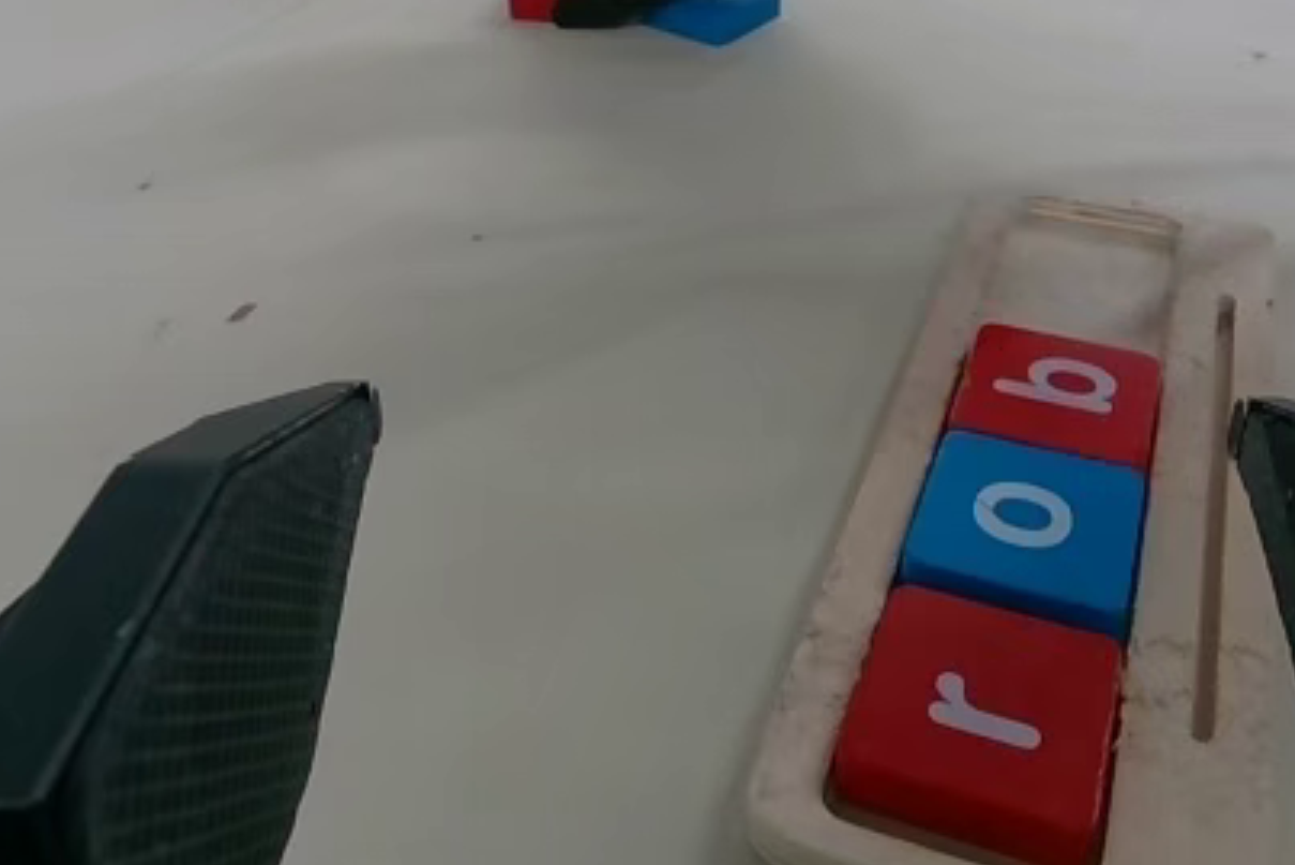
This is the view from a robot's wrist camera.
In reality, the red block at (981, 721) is 3.0 centimetres wide.
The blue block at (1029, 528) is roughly 3.1 centimetres across.
